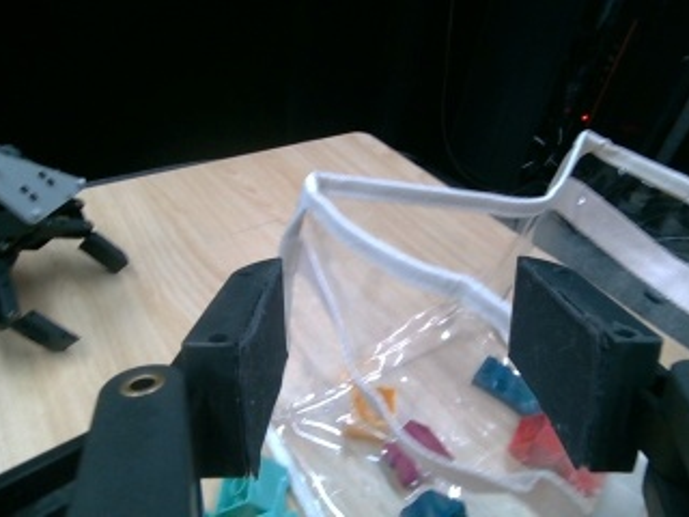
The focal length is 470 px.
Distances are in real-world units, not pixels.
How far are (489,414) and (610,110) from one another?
6.153 ft

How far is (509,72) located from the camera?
4.925ft

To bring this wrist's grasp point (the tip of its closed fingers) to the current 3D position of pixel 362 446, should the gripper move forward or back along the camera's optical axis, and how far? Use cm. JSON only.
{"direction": "forward", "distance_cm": 22.9}

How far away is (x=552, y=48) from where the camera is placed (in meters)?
1.390

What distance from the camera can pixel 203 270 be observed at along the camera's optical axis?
46.4 centimetres

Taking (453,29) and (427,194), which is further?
(453,29)

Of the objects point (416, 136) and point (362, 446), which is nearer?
point (362, 446)

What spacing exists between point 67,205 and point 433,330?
346 mm

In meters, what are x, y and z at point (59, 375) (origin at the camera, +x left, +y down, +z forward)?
(0.214, 0.088, 0.357)

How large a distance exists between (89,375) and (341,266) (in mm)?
256

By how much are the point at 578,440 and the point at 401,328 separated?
36.5cm

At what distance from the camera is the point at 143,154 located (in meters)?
1.382

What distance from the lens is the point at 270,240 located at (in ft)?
1.684

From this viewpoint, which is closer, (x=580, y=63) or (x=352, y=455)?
(x=352, y=455)

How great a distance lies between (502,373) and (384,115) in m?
1.445

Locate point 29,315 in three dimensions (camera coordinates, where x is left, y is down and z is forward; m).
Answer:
(0.229, 0.042, 0.346)

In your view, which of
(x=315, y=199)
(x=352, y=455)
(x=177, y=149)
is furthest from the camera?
(x=177, y=149)

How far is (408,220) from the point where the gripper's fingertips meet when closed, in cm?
47.1

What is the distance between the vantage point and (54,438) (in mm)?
321

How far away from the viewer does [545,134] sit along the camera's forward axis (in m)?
1.885

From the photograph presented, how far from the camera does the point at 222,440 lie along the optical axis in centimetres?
7.2

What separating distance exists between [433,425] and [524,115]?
1415 millimetres

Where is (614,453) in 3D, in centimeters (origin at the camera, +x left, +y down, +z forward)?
(-4.2, 3.0, 7.0)

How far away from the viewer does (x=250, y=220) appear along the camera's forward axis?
21.12 inches

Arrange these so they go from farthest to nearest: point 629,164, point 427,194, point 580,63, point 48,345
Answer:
point 580,63
point 48,345
point 629,164
point 427,194

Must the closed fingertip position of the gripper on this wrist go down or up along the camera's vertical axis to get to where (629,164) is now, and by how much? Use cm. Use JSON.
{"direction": "up", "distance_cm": 6.7}

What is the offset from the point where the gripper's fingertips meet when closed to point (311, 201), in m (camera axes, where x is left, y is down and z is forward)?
(0.028, -0.033, 0.103)
